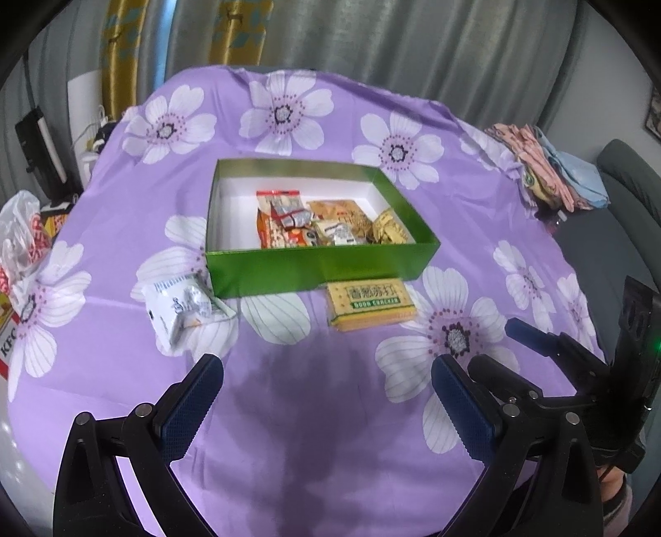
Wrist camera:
Now find how far the spot at pixel x=337, y=393 is from the green box at x=314, y=269. Give it in inches. 4.9in
Between the crumpled white packet at x=182, y=308 and the yellow soda cracker pack at x=370, y=304, which is nearer the lens? the crumpled white packet
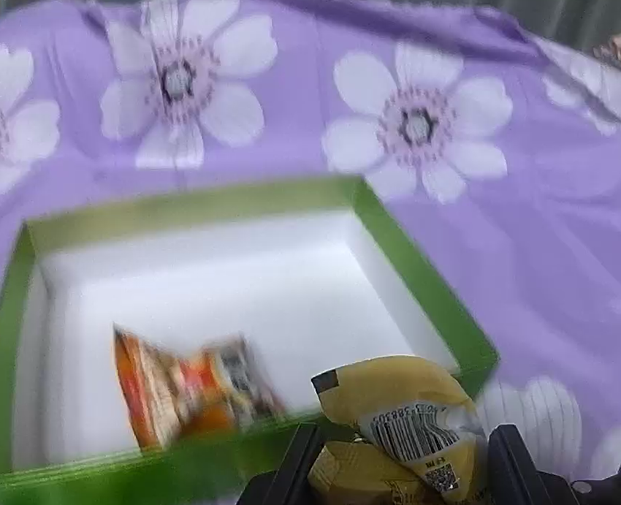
Now find how far the crumpled yellow snack packet at x=407, y=442 is from the orange snack bag at x=188, y=387. Give it in inches. 5.8in
Between the orange snack bag at x=188, y=387 and the crumpled yellow snack packet at x=407, y=442, which is nearer the lens? the crumpled yellow snack packet
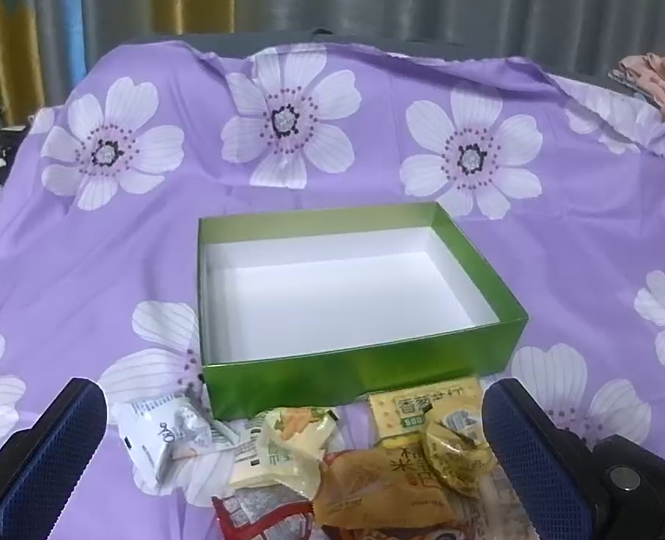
Now find how far the spot at pixel x=651, y=302 is from the empty green cardboard box at x=352, y=292. Give it in inches. 15.5in
Between the empty green cardboard box at x=352, y=292 and the spot at pixel x=314, y=508, which is nearer the lens? the spot at pixel x=314, y=508
